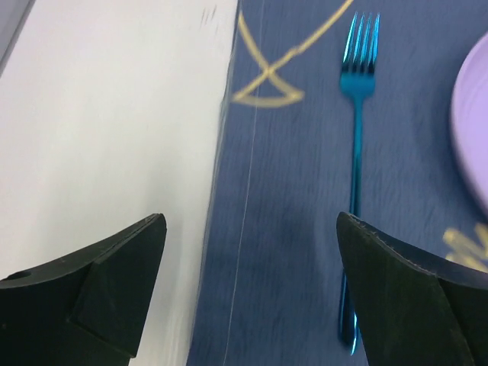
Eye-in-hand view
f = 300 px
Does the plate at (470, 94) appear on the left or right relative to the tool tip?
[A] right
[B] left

A

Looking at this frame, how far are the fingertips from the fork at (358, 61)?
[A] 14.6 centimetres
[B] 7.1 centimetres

A

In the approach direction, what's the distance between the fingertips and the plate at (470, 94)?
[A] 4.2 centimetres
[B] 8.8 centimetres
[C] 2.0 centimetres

B

